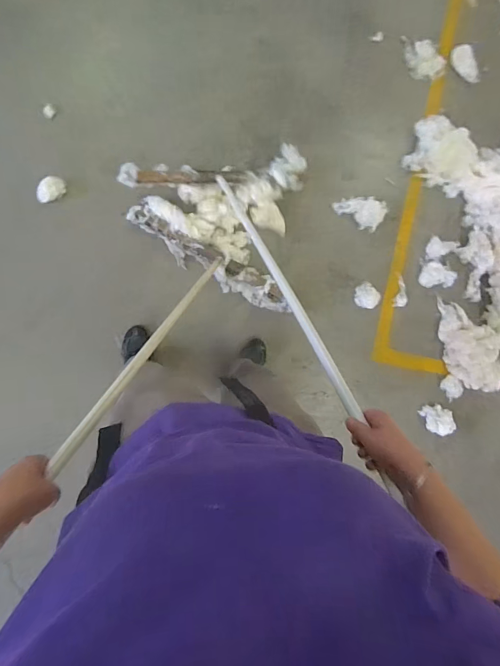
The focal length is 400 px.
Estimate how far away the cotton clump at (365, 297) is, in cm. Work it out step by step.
Opposite edges: (367, 282), (367, 309)
Physical size ≈ 9.9 cm
Apparent size = 309 - 282 = 27 px
Depth = focal length × physical size / apparent size = 400 × 9.9 / 27 = 146.7 cm
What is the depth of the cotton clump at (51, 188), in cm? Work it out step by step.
Opposite edges: (36, 190), (67, 190)
Physical size ≈ 9.6 cm
Apparent size = 67 - 36 = 31 px
Depth = focal length × physical size / apparent size = 400 × 9.6 / 31 = 123.9 cm
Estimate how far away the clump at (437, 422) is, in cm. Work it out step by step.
Opposite edges: (419, 415), (453, 415)
Physical size ≈ 12.6 cm
Apparent size = 453 - 419 = 34 px
Depth = focal length × physical size / apparent size = 400 × 12.6 / 34 = 148.2 cm
